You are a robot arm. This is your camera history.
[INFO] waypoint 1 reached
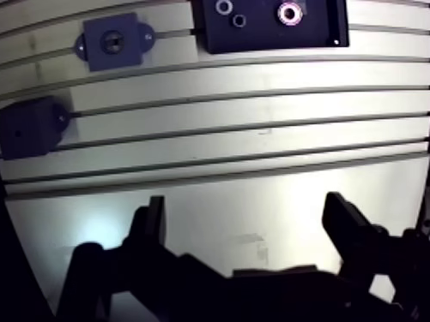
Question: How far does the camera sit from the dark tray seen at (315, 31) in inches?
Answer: 17.6

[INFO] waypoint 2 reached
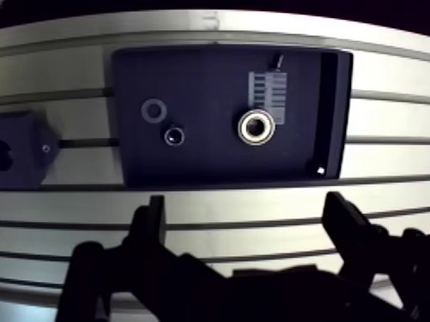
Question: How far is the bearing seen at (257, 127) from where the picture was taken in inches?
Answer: 12.1

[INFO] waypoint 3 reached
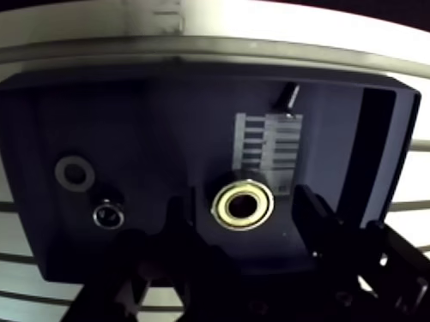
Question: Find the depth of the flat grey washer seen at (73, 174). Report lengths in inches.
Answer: 6.7

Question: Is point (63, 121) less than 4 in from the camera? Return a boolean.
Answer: False

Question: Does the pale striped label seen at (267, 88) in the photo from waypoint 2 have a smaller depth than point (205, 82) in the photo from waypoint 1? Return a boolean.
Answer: True

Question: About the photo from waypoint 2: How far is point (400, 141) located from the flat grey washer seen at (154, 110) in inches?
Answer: 11.0

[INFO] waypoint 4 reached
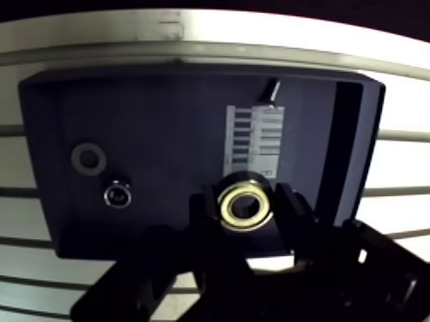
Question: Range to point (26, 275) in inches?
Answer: 9.9

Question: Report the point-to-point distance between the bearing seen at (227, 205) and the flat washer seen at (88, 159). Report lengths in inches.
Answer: 3.7

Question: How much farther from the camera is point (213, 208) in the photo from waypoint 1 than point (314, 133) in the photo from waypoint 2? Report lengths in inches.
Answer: 8.5

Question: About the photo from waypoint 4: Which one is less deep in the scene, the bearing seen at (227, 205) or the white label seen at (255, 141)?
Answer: bearing

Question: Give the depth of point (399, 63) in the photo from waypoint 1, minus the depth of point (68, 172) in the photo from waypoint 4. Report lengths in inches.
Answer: 11.0

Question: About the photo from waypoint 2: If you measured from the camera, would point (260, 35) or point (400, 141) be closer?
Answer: point (260, 35)

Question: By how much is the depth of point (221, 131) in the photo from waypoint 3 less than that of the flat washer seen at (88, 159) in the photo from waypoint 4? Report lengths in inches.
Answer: 1.2

